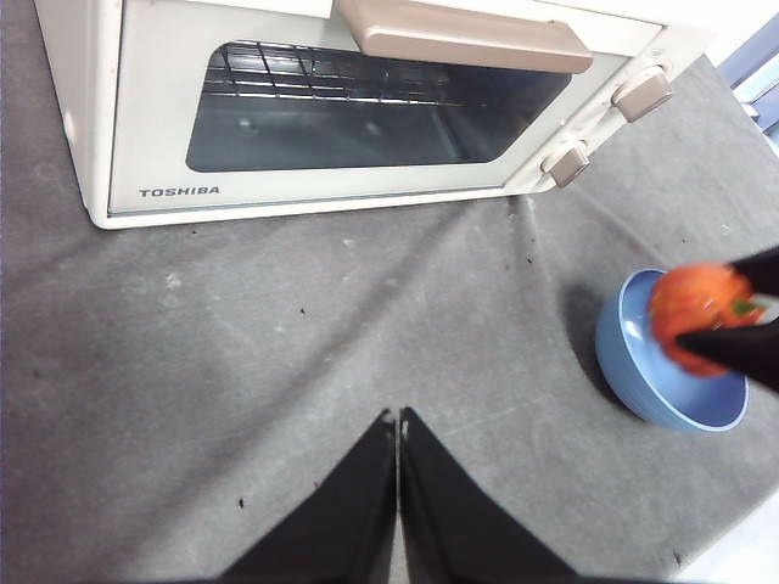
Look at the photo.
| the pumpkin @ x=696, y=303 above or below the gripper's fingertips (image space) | above |
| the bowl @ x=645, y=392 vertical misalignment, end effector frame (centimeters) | down 14.2 |
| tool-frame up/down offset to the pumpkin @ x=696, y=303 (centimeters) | down 5.8 |
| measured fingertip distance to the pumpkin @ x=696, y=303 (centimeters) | 29.1 |
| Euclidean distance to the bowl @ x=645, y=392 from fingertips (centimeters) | 33.7 |
